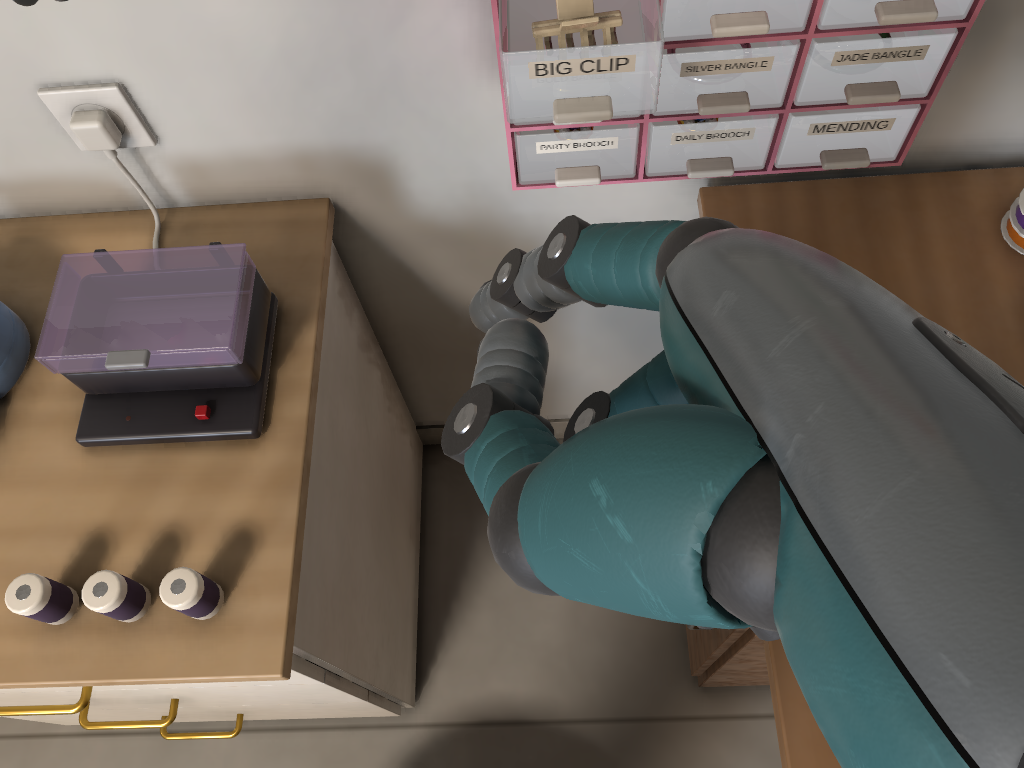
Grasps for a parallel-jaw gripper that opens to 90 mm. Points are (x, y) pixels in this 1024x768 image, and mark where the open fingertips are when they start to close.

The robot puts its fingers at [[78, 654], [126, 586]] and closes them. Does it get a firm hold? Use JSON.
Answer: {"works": false, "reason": "finger_hits_object"}

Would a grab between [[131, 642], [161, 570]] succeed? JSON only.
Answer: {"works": false, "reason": "slips"}

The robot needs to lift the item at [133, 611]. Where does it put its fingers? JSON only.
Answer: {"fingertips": [[101, 627], [135, 568]]}

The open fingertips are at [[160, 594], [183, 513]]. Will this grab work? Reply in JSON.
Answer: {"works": false, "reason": "slips"}

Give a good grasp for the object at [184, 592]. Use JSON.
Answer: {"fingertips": [[175, 624], [211, 566]]}

